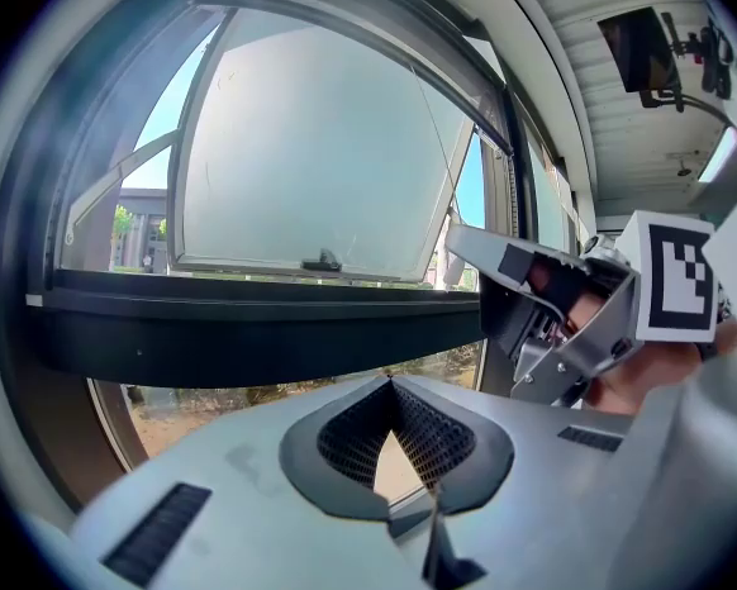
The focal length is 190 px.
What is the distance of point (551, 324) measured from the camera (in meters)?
0.100

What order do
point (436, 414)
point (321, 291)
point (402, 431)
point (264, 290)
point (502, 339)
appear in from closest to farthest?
1. point (436, 414)
2. point (402, 431)
3. point (502, 339)
4. point (264, 290)
5. point (321, 291)

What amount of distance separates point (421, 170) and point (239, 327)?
2.140 ft

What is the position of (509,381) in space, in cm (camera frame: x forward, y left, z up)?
(46.9, -42.1, -27.3)

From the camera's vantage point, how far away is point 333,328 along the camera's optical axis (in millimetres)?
198

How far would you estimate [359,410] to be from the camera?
0.077m

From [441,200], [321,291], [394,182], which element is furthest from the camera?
[441,200]

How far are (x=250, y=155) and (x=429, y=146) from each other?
0.535 m

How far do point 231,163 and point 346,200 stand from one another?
1.019 ft

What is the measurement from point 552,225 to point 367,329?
1.594 m

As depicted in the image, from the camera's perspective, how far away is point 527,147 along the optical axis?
1.278 feet

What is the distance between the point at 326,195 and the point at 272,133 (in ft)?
0.680

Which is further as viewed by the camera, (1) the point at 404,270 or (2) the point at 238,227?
(1) the point at 404,270

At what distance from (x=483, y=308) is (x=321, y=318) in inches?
5.97

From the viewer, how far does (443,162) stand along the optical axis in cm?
55.6

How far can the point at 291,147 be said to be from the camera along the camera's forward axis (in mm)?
382

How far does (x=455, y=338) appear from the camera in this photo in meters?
0.318

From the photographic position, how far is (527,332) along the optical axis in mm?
118

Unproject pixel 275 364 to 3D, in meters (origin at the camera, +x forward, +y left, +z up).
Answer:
(0.179, 0.093, -0.069)

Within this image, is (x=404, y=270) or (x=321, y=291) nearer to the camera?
(x=321, y=291)

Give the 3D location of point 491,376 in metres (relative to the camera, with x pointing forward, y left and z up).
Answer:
(0.511, -0.382, -0.265)

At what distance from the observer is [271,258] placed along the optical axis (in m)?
0.495

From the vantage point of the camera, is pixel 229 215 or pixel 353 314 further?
pixel 229 215
